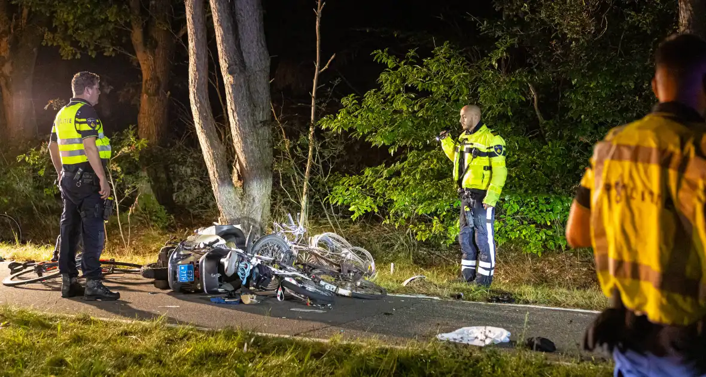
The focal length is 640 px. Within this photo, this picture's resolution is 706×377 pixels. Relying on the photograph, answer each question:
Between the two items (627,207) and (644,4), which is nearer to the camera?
(627,207)

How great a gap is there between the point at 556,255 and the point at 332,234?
3995 mm

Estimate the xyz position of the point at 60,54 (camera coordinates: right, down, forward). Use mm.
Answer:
(-8324, -3801, 18250)

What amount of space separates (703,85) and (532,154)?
23.6ft

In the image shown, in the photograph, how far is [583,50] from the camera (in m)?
8.95

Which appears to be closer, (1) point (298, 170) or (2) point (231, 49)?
(2) point (231, 49)

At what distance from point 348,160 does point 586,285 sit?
5419mm

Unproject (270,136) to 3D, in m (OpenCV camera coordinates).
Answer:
(-1.28, -0.81, 10.00)

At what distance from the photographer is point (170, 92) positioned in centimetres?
1543

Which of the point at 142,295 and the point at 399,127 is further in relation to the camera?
the point at 399,127

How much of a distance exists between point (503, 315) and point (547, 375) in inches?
76.1

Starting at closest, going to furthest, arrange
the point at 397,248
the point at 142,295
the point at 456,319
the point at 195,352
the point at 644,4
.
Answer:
the point at 195,352 < the point at 456,319 < the point at 142,295 < the point at 644,4 < the point at 397,248

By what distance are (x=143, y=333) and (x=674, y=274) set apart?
4.10 m

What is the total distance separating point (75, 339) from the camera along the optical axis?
4.88m

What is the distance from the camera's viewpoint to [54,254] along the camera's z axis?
8039mm

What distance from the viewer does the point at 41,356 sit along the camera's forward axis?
445cm

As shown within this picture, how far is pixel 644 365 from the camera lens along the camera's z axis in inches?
83.4

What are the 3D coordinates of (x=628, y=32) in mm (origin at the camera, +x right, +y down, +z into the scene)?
(3899, -2214, 9086)

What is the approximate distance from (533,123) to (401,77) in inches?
89.8

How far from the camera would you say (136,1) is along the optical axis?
14039 millimetres

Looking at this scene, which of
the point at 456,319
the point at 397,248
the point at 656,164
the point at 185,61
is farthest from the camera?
the point at 185,61

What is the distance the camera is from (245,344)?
15.2 feet

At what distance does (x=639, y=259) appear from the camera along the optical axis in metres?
2.08
